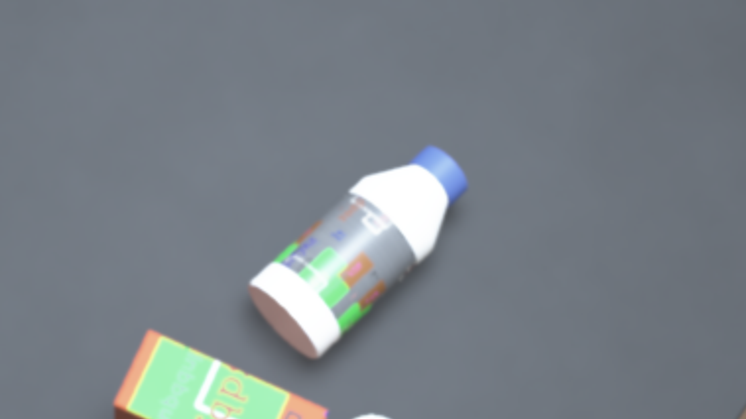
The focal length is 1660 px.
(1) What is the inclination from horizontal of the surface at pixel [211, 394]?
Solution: 0°
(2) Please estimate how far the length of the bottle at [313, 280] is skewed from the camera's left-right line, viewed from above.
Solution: 45°
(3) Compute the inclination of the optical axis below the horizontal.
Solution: 71°
